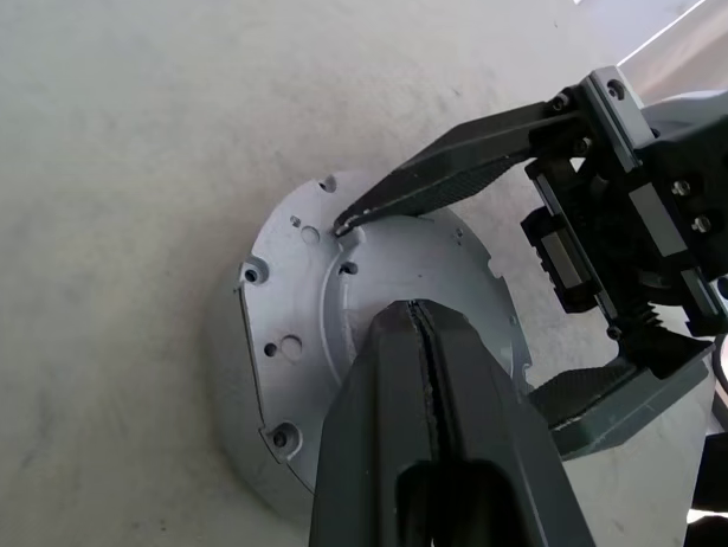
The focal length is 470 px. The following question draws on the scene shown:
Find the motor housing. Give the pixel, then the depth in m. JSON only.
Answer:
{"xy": [277, 379], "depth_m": 0.093}

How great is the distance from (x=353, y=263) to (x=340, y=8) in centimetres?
15.9

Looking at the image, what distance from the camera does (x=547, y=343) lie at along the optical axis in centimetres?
21.1

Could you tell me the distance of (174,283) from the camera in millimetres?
124

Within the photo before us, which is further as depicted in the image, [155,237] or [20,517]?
[155,237]

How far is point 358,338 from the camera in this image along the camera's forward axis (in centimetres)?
10.5

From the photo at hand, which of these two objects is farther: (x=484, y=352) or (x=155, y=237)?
(x=155, y=237)

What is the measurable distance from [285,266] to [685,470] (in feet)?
0.827

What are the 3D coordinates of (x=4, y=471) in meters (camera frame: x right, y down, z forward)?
(-0.072, 0.040, 0.090)

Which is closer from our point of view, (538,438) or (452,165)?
(538,438)

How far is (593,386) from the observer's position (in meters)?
0.122

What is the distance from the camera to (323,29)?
20.4cm

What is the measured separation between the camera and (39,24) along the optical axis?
0.413 ft

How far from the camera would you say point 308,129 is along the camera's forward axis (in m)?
0.177

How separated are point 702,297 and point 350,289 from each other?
93mm

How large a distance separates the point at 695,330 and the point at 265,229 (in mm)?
118

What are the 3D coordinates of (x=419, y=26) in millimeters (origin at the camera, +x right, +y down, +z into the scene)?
(31, -137, 255)

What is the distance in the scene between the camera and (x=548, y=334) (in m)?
0.214
